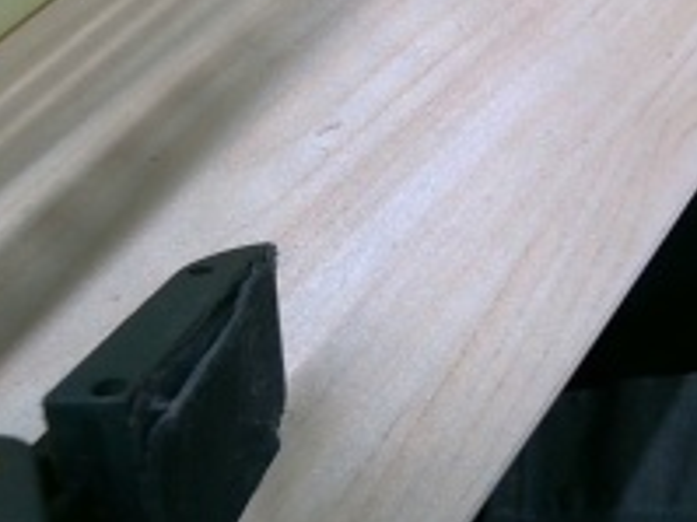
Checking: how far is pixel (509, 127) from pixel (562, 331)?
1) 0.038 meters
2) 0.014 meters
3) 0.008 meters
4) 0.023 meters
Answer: 1
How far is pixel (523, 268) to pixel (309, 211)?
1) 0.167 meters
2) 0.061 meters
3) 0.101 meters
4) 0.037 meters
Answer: 4
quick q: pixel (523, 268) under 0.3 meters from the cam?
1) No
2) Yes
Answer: 2
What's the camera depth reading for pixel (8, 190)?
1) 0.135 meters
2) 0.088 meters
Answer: 1
